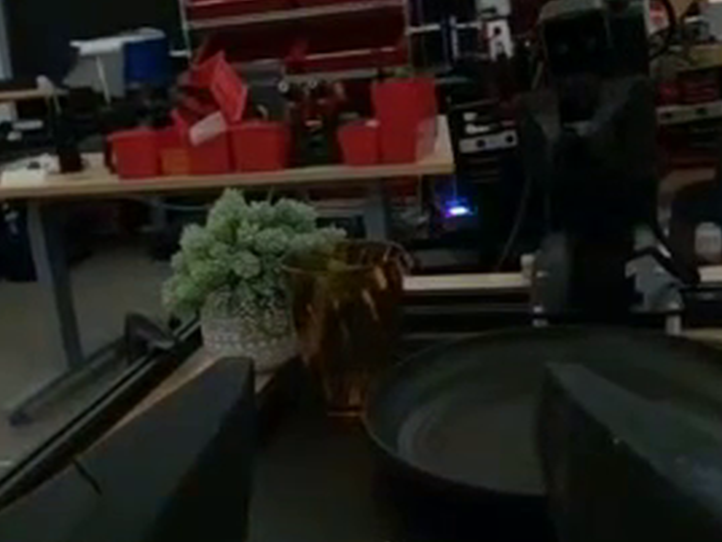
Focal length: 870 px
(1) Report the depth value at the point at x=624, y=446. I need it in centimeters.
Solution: The camera is separated from the point at x=624, y=446 by 8.4 centimeters.
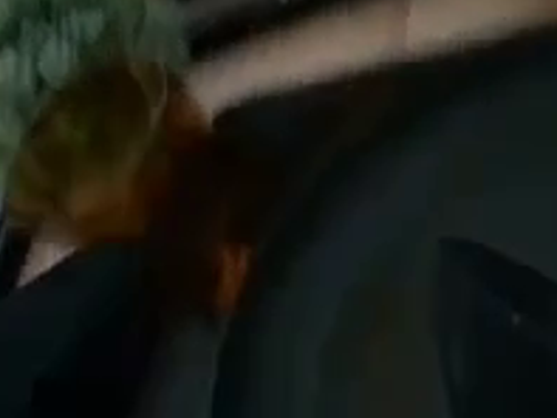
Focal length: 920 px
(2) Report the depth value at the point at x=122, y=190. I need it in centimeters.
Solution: The camera is separated from the point at x=122, y=190 by 39.0 centimeters.
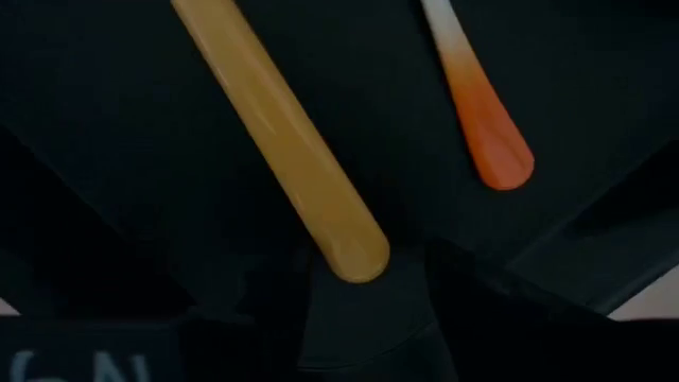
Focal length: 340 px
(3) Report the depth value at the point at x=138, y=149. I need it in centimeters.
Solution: The camera is separated from the point at x=138, y=149 by 9.5 centimeters.
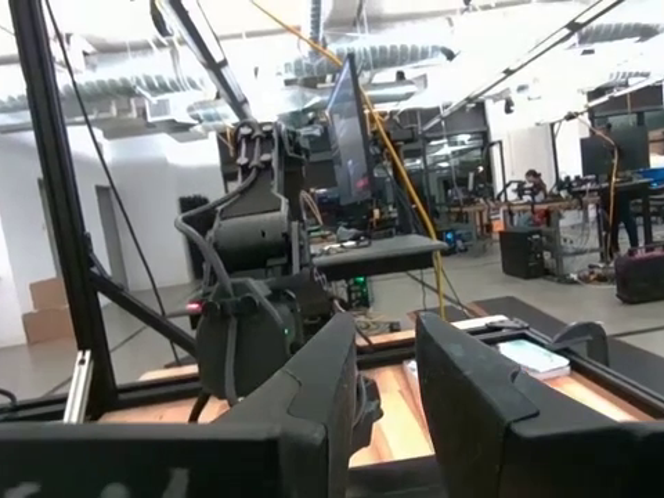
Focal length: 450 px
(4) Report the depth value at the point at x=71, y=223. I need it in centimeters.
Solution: The camera is separated from the point at x=71, y=223 by 71.1 centimeters.
